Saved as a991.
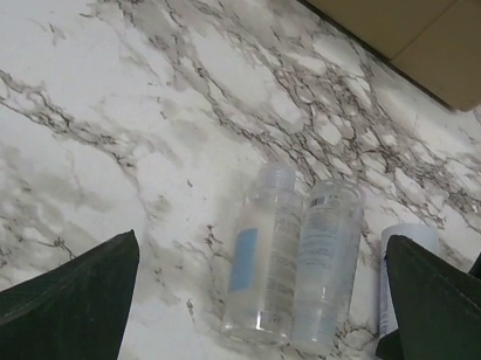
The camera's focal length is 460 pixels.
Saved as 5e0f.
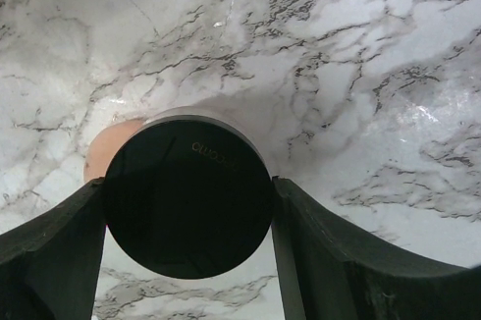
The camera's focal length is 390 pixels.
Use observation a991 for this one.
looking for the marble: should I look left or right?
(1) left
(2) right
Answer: (1) left
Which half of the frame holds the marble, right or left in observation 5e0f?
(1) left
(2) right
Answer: (2) right
